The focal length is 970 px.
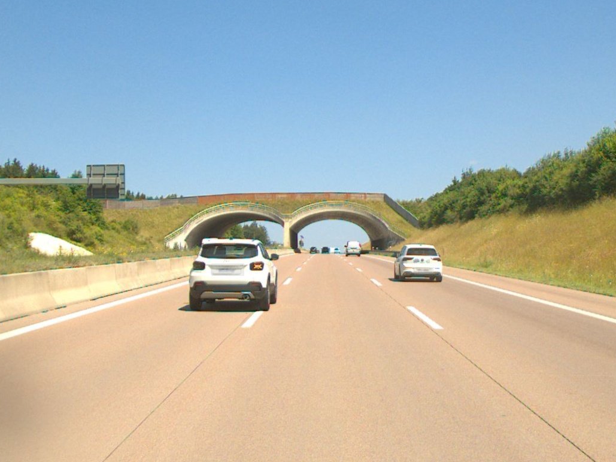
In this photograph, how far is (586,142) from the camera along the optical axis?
76213 mm

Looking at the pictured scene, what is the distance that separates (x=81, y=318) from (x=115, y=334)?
370 centimetres

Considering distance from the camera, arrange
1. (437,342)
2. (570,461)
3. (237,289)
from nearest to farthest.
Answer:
(570,461)
(437,342)
(237,289)

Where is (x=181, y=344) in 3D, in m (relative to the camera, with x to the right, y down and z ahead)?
(-1.89, 1.61, 14.48)

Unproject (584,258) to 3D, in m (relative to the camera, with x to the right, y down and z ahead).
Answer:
(13.10, 1.26, 45.25)

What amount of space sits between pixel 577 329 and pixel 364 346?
507cm

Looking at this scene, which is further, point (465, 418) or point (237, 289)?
point (237, 289)

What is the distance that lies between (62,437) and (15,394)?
91.4 inches

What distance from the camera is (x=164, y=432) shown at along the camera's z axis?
308 inches

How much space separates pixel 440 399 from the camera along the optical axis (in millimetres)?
9506

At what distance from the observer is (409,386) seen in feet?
33.7

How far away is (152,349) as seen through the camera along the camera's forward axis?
45.1 ft

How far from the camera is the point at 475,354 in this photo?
13.3 metres

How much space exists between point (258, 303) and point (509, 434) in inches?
472

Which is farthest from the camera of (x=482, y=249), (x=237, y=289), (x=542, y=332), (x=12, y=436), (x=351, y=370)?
(x=482, y=249)

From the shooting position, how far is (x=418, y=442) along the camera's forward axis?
24.5ft

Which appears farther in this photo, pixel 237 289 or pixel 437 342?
pixel 237 289

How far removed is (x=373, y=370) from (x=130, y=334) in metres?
5.75

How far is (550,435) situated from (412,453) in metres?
1.32

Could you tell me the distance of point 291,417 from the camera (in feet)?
27.9

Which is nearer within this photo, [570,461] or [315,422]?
[570,461]

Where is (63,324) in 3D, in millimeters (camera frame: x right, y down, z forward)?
(-4439, 1628, 17786)

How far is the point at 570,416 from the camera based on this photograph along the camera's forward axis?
8627 mm
